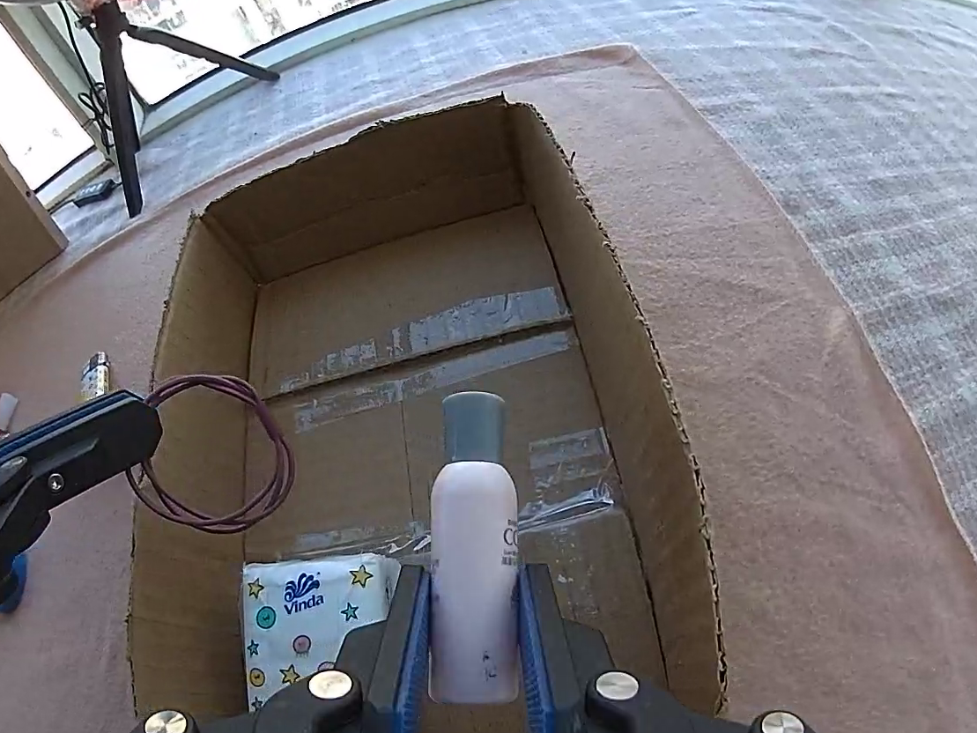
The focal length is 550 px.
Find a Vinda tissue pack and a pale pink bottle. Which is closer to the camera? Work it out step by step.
Vinda tissue pack: at (303, 615), depth ≈ 16.2 cm
Pale pink bottle: at (475, 527), depth ≈ 11.7 cm
Compare the depths: 11.7 < 16.2
Closer: pale pink bottle
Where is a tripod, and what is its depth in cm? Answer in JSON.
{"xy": [118, 60], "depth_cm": 29.6}
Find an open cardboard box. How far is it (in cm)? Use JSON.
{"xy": [655, 377], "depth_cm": 14.0}
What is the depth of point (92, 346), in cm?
31.3
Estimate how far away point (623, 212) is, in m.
0.247
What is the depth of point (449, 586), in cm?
11.5
